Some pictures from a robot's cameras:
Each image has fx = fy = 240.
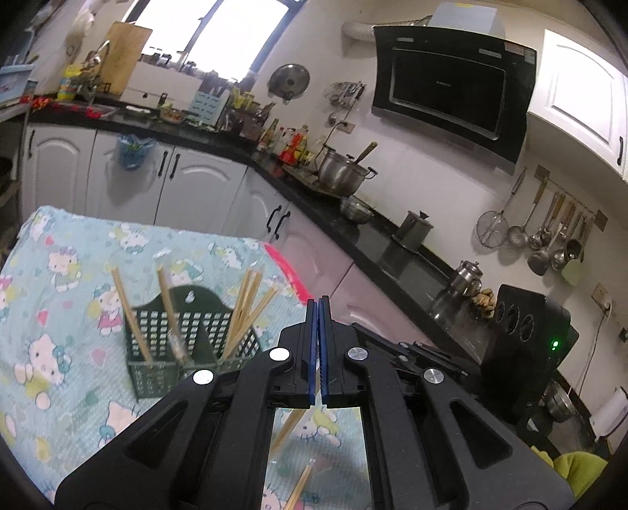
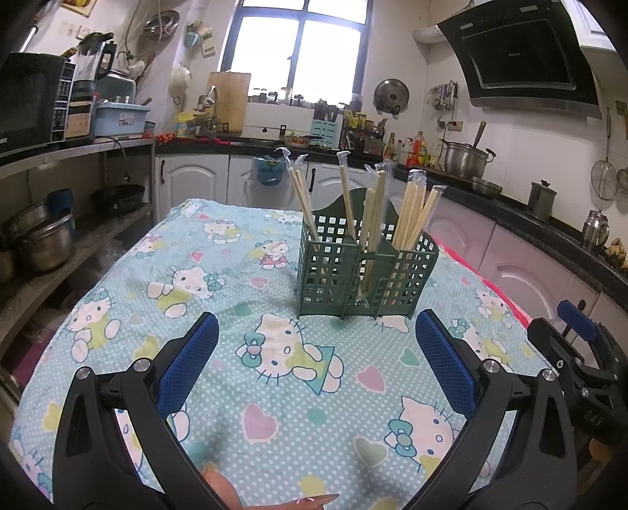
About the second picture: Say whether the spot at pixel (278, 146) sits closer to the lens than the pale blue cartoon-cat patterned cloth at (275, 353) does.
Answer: No
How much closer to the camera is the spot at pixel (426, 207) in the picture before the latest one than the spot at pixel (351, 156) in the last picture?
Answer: 0.496 m
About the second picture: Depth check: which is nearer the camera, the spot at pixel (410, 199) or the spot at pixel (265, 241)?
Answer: The spot at pixel (410, 199)
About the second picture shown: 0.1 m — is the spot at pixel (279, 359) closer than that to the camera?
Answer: No
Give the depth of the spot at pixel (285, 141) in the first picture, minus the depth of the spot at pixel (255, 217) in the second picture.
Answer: 0.853 m
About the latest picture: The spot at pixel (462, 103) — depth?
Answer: 1.188 m
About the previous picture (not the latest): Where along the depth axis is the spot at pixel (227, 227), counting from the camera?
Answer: 1.308 m
